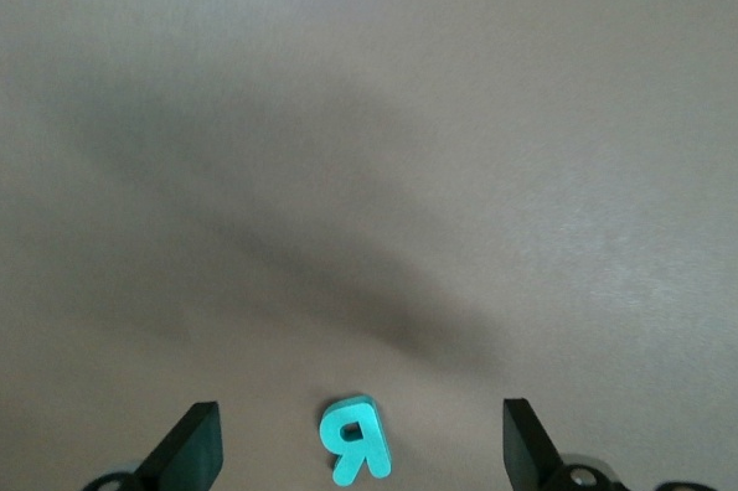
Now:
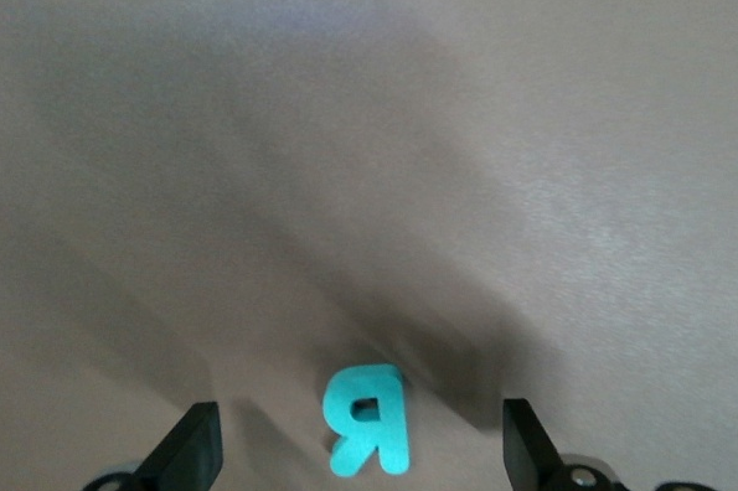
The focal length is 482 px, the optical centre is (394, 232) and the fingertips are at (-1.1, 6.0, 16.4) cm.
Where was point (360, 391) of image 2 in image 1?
[347, 418]
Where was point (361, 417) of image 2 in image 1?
[350, 438]
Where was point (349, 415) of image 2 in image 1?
[340, 438]
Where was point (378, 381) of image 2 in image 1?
[360, 408]
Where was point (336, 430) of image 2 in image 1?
[332, 451]
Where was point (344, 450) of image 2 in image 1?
[341, 465]
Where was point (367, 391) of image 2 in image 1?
[352, 417]
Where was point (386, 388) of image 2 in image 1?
[365, 413]
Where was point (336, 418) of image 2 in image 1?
[331, 441]
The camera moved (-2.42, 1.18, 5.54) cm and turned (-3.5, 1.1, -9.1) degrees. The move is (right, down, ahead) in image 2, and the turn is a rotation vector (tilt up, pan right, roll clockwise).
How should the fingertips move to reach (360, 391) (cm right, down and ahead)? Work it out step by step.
In image 1: (347, 418)
Lens distortion: small
Corrected for the turn = (347, 418) rotated by (3.5, -1.1, 9.1) degrees = (313, 375)
Shift in x = 313 - 360 = -47 px
Pixels from centre = 313 - 394 = -81 px
Depth = (focal length * move right - pixels from centre * move ahead) / shift = (482 * (-2.42) - (-81) * 5.54) / (-47) = (-1166.44 - (-448.74)) / (-47) = -717.7 / (-47) = 15.3 cm
Right of the camera = (x - centre x) * depth / focal length = (360 - 394) * 15.3 / 482 = -1.1 cm
Down from the camera = (y - centre y) * depth / focal length = (391 - 232) * 15.3 / 482 = 5.0 cm
From the fingertips = (right, down, depth) - fingertips = (-1.1, 5.0, 15.3) - (-1.1, 6.0, 16.4) = (0.0, -1.0, -1.1) cm
Between the fingers? maybe
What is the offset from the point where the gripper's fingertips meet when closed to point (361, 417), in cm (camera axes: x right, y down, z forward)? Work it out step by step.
In image 1: (350, 438)
Lens distortion: small
Corrected for the turn = (350, 438) rotated by (3.5, -1.1, 9.1) degrees = (313, 395)
Shift in x = 313 - 361 = -48 px
Pixels from centre = 313 - 394 = -81 px
Depth = (focal length * move right - pixels from centre * move ahead) / shift = (482 * (-2.42) - (-81) * 5.54) / (-48) = (-1166.44 - (-448.74)) / (-48) = -717.7 / (-48) = 15.0 cm
Right of the camera = (x - centre x) * depth / focal length = (361 - 394) * 15.0 / 482 = -1.0 cm
Down from the camera = (y - centre y) * depth / focal length = (417 - 232) * 15.0 / 482 = 5.8 cm
From the fingertips = (right, down, depth) - fingertips = (-1.0, 5.8, 15.0) - (-1.1, 6.0, 16.4) = (0.1, -0.2, -1.4) cm
Between the fingers? yes
